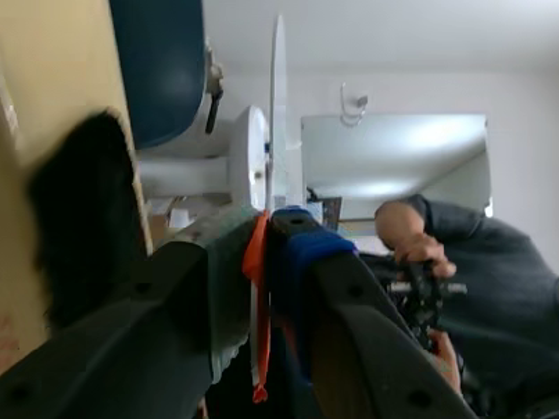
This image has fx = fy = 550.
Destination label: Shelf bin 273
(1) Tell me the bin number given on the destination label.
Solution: Bin 273
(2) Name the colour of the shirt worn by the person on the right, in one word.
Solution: Black
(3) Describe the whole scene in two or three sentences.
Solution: The photo looks sideways into a room with pale walls, with dark gripper fingers in the foreground and blue and orange-red material between them. A person in dark clothing is on the right, holding a black device. On the left are a light tan surface, a fuzzy black shape and a dark blue object.
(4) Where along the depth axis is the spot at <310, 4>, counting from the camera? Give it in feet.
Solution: 7 feet
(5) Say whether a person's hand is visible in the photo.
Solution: Yes, a person's hand is visible on the right.
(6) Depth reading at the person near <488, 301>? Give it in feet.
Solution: 3 feet
